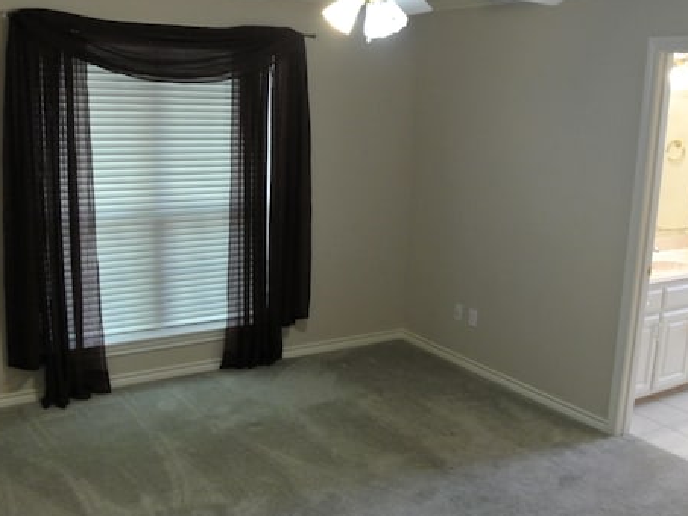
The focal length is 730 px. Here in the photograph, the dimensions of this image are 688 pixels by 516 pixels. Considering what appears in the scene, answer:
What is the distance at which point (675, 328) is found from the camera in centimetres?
421

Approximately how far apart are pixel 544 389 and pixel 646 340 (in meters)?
0.64

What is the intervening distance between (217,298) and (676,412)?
2.85m

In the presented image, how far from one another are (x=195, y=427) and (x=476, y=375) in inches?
71.2

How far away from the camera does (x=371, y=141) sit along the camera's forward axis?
4.85 meters

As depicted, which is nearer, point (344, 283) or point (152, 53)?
point (152, 53)

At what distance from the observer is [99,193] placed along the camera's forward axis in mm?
4056

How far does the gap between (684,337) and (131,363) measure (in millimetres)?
3308

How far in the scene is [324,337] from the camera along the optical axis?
4996 millimetres

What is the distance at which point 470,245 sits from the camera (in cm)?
462

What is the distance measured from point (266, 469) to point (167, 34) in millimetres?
2347

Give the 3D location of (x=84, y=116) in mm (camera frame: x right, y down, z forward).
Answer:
(-1345, -736, 3821)

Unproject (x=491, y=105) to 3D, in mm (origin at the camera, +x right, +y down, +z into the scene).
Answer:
(879, -910, 4312)

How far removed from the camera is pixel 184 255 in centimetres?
439

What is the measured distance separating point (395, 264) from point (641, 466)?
7.40 feet

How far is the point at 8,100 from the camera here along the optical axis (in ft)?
11.9

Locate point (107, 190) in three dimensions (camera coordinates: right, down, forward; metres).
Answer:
(-1.31, -0.37, 4.07)

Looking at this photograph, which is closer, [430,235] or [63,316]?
[63,316]

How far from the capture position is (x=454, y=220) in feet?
15.5

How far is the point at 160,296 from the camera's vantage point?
14.4ft
